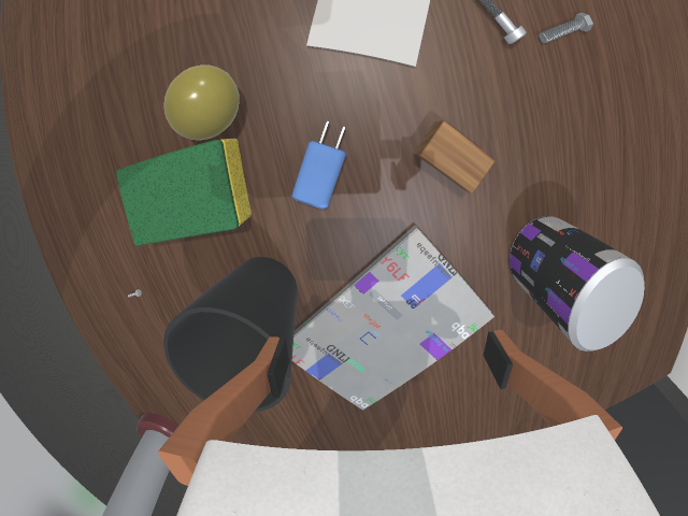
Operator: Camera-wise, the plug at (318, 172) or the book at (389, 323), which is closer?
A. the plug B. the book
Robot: A
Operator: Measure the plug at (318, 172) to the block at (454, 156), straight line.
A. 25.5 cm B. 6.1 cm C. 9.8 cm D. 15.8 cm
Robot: C
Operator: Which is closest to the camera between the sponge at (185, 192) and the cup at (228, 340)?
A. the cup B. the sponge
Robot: B
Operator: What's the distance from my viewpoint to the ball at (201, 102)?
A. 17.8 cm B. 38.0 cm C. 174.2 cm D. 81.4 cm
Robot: A
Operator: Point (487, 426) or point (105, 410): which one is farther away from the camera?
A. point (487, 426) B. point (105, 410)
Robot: B
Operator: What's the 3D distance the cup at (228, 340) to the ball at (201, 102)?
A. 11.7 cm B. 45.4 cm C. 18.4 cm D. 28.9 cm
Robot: C
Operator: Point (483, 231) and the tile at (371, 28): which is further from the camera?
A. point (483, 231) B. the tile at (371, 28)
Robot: A
